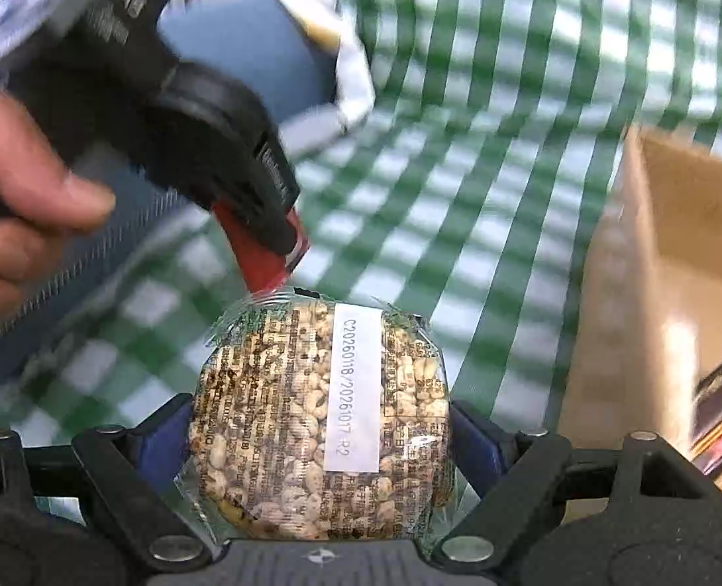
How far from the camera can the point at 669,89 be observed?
1.497 ft

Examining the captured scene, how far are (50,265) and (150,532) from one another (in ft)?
0.394

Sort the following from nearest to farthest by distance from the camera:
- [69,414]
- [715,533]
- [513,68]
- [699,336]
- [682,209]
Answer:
1. [715,533]
2. [69,414]
3. [699,336]
4. [682,209]
5. [513,68]

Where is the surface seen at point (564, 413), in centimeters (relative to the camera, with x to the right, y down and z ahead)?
(12.4, 7.3, 27.6)

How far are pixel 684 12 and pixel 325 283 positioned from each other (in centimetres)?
53.4

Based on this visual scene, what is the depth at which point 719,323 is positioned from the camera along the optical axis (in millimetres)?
313

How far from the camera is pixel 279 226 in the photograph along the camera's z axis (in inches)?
9.69

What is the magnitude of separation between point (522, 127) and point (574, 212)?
140 mm

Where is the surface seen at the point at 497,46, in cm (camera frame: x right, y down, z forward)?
(16.7, -29.3, 52.3)

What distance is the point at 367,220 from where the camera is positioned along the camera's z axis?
0.432 metres

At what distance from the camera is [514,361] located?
32.0cm

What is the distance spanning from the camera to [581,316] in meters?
0.333

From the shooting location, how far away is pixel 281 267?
281 millimetres

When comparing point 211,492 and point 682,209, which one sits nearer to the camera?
point 211,492

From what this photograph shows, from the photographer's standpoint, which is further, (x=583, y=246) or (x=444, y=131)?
(x=444, y=131)

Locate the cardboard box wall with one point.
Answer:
(599, 322)

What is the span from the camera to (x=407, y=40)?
0.565 metres
